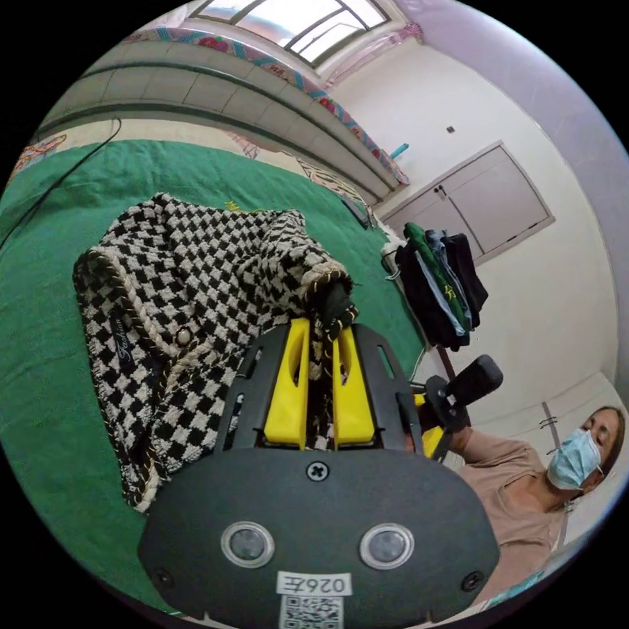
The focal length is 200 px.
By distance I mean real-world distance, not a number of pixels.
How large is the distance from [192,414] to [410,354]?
617mm

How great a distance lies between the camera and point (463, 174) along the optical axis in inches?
61.49

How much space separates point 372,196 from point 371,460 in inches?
105.92

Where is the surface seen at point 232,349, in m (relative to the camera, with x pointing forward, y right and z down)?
(0.225, -0.100, 0.042)

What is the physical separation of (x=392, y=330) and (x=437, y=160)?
261.1cm

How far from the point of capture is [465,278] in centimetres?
62.4

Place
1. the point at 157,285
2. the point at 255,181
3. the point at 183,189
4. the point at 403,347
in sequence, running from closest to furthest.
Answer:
1. the point at 157,285
2. the point at 183,189
3. the point at 255,181
4. the point at 403,347

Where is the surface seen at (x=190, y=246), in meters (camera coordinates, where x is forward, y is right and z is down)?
(0.227, -0.168, -0.093)

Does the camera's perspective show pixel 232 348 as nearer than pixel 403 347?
Yes

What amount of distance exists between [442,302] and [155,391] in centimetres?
81.4

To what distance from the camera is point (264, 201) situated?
1.354 ft

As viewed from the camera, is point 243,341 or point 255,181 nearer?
point 243,341

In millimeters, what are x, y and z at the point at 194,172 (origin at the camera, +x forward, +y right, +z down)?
(294, -247, -287)

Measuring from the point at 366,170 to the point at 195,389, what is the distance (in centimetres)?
219.9

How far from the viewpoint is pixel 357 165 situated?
1.519 m

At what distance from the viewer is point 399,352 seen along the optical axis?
0.535 metres

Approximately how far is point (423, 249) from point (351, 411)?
76.0 cm

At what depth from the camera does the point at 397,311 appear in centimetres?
65.4

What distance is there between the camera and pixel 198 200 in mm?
293

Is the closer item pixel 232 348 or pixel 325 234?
pixel 232 348

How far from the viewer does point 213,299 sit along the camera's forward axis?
229mm

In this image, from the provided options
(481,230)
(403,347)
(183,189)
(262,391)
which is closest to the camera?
(262,391)

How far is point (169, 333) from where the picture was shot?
0.603 feet
